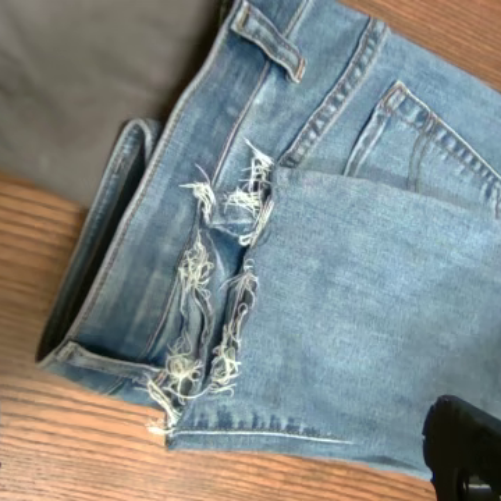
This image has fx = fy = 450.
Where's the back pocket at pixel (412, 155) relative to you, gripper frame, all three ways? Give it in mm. 119 to the right, 5 up and 198 forward
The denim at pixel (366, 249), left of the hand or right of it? right
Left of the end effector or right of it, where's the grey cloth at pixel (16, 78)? left
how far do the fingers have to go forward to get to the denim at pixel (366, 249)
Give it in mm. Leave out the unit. 169
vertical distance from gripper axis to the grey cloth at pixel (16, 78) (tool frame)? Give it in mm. 52 up
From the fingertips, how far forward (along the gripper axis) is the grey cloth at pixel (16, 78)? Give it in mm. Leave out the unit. 161
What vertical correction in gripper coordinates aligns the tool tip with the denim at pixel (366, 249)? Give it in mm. 44 down
